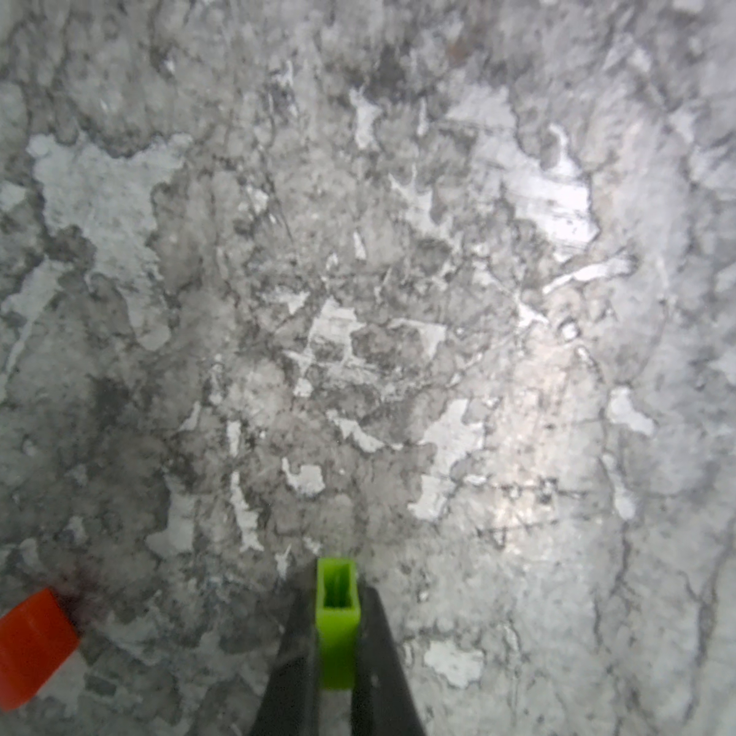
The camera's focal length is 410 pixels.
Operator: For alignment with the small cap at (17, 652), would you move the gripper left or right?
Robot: left
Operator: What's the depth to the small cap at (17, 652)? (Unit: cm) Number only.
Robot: 8.7
